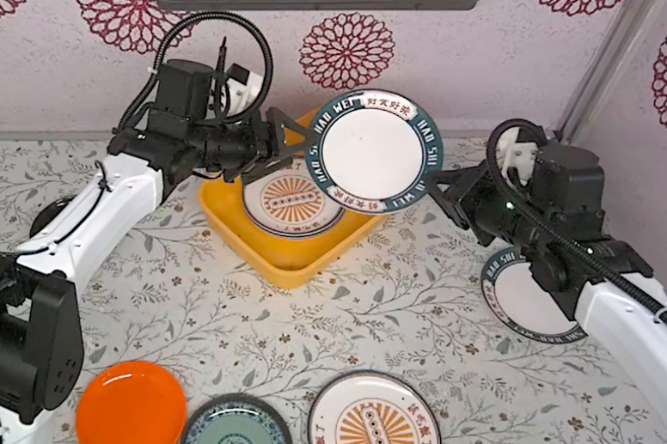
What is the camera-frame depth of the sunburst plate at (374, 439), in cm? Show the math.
Edge pixels: (307, 439), (441, 439)
Actual span ~ 18.0 cm
Span in pixels = 441 - 307 = 134 px
Focal length ~ 640 px
Distance = focal length * actual span / span in pixels = 640 * 18.0 / 134 = 86.0 cm
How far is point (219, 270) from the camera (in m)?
1.057
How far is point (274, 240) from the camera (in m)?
1.062
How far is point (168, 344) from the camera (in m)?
0.967
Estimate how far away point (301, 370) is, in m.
0.938
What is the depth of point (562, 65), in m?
1.182
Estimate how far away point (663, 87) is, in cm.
102.9
